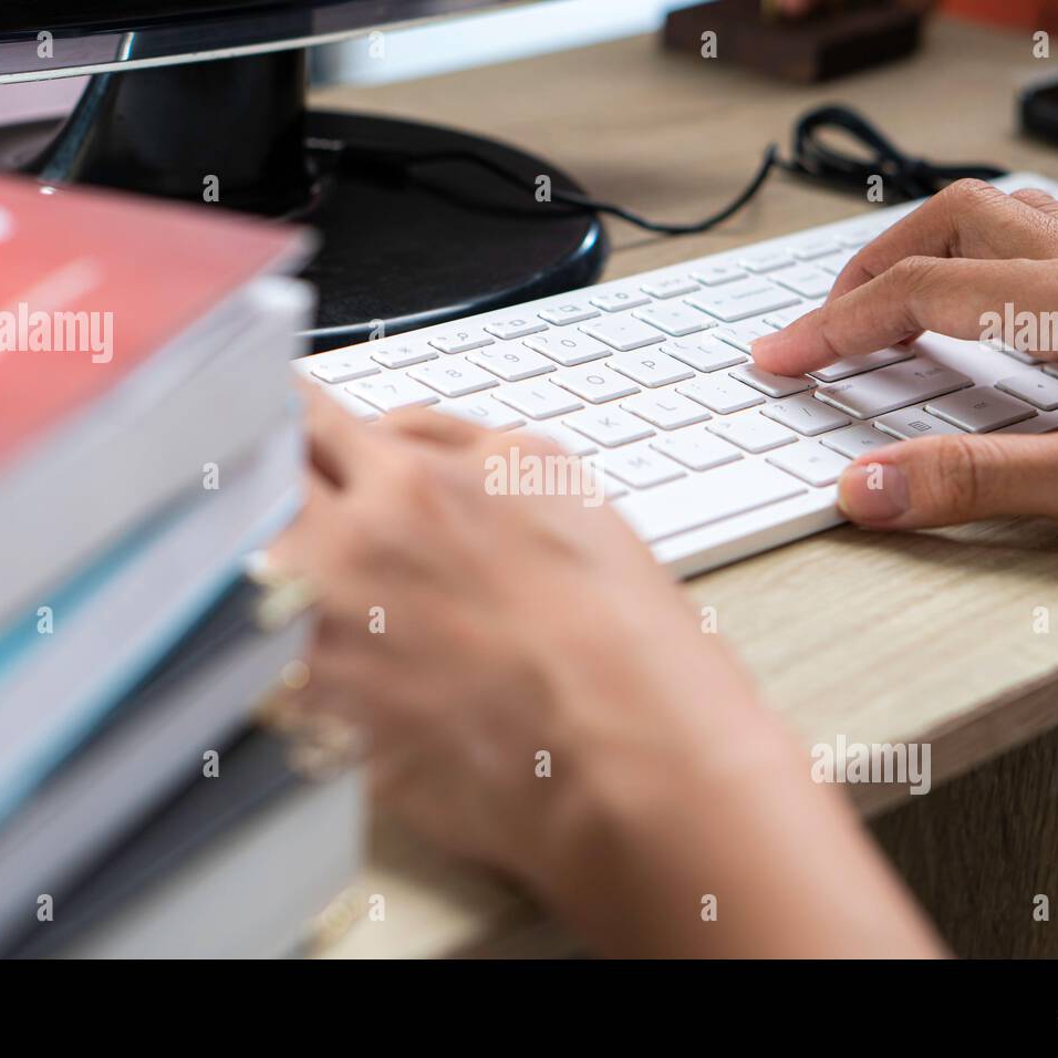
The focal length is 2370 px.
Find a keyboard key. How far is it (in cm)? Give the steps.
Location: (704, 499)
Opposite edges: (624, 518), (792, 479)
Size in pixels = sqrt((792 - 624)^2 + (518 - 479)^2) = 172 px
Physical size: about 4.3 cm
Distance from the camera = focal length * physical size / size in pixels = 2370 * 4.3 / 172 = 59.2 cm
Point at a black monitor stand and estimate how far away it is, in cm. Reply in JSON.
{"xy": [328, 189], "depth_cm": 78.3}
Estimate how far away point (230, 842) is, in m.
0.476
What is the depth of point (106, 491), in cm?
44.7
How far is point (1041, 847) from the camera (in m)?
0.780
